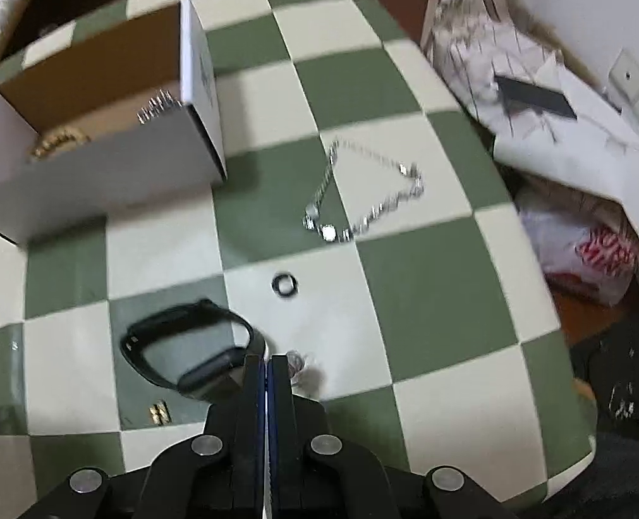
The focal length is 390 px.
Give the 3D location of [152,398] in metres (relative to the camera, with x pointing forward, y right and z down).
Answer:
(0.190, -0.090, 0.077)

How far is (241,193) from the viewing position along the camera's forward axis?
23.4 centimetres

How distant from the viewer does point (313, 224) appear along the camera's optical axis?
222 millimetres

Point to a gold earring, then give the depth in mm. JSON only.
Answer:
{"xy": [159, 413], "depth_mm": 187}

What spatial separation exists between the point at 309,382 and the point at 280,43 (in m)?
0.259

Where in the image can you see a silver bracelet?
(363,198)

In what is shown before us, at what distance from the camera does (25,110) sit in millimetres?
245

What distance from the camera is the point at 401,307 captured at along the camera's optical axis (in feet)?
0.666

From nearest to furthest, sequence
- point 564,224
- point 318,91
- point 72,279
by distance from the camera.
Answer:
point 72,279, point 318,91, point 564,224

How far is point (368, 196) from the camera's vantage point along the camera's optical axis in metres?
0.228

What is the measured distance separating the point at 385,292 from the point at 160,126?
0.480 feet

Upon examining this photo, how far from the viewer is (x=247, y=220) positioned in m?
0.226

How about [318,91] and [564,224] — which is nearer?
[318,91]

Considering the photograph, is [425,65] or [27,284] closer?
[27,284]

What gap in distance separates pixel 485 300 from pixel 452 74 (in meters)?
0.565

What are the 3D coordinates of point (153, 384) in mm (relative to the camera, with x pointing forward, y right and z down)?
(192, -89, 69)

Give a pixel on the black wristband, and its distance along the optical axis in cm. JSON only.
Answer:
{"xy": [193, 350], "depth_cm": 19.9}

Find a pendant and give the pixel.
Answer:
(296,361)

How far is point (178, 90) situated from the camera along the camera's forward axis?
27.2 cm

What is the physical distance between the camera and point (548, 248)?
1.895 ft

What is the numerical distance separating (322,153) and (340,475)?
204 millimetres
